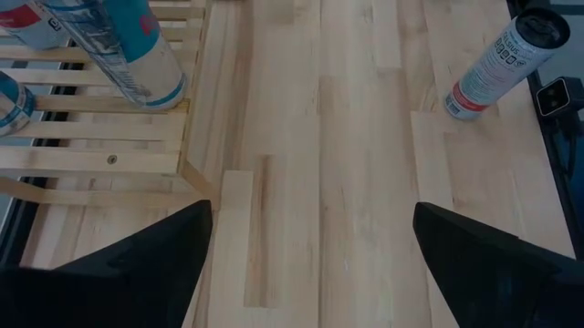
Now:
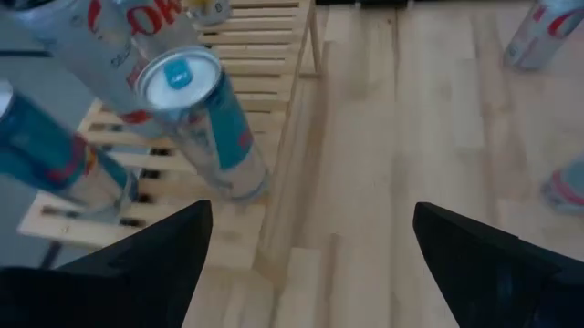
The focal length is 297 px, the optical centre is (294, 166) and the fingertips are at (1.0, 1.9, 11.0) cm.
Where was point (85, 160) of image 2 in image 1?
out of view
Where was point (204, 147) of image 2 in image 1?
[104, 38]
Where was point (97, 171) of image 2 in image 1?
out of view
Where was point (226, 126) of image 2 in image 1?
[127, 9]
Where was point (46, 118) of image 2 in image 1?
out of view
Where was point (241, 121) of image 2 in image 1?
[144, 5]
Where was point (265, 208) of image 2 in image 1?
[186, 115]
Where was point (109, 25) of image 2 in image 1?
out of view
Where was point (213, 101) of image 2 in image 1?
out of view
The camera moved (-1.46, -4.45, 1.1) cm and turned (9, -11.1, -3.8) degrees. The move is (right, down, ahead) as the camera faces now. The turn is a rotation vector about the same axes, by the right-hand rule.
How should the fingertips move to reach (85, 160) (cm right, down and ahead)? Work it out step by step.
Match in image 1: out of view, so can't triangulate
Depth by eye ≈ 23.2 cm
Right of the camera ≈ -16.5 cm
Down from the camera ≈ -0.5 cm
Offset = (right, down, depth) − fingertips = (-16.5, -0.5, 23.2) − (1.0, 1.9, 11.0) = (-17.5, -2.4, 12.2) cm
Between the fingers? no
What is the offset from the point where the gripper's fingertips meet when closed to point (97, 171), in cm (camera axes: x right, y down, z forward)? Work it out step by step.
Match in image 1: out of view, so can't triangulate
Depth by eye ≈ 24.4 cm
Right of the camera ≈ -16.4 cm
Down from the camera ≈ 0.4 cm
Offset = (right, down, depth) − fingertips = (-16.4, 0.4, 24.4) − (1.0, 1.9, 11.0) = (-17.4, -1.5, 13.4) cm
Between the fingers? no
